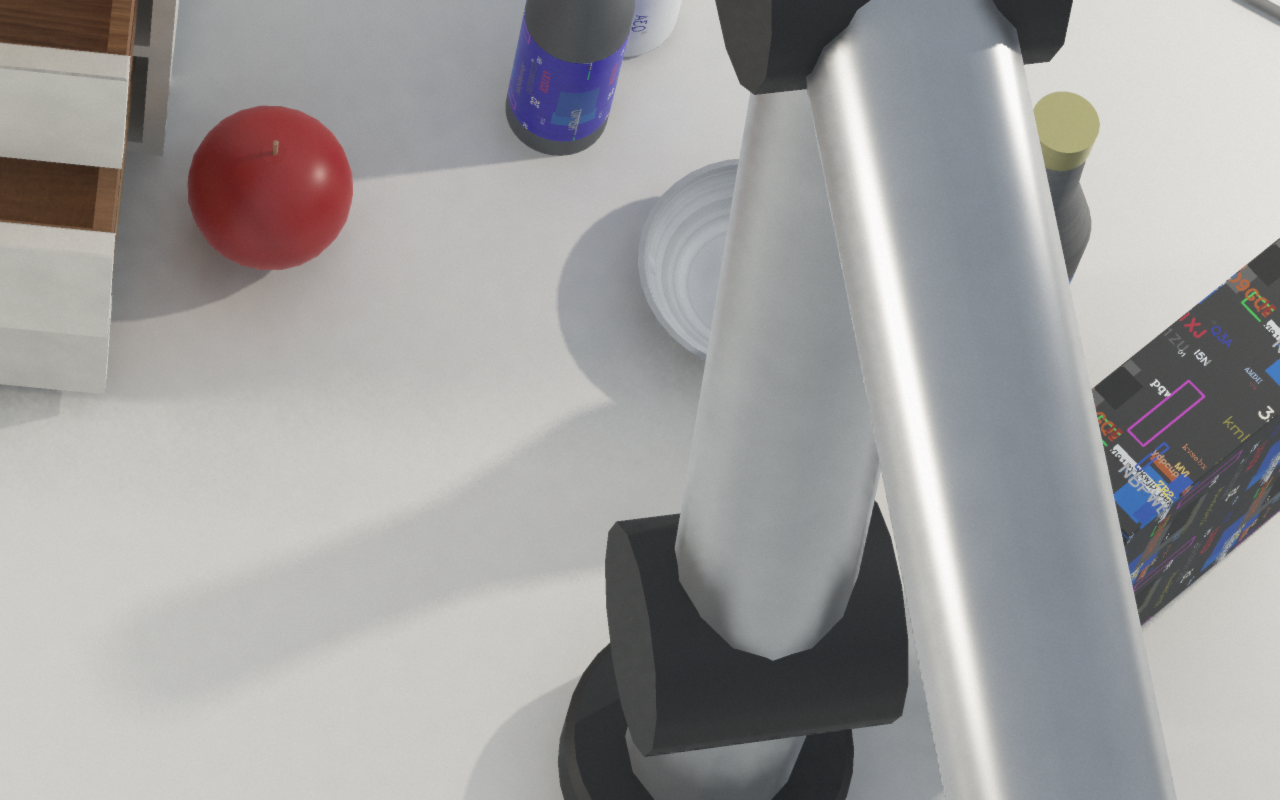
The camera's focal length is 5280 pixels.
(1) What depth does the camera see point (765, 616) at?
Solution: 2.15 m
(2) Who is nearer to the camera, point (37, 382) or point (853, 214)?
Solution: Point (853, 214)
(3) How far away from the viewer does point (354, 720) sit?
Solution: 2.37 m
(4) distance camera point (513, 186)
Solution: 2.49 m
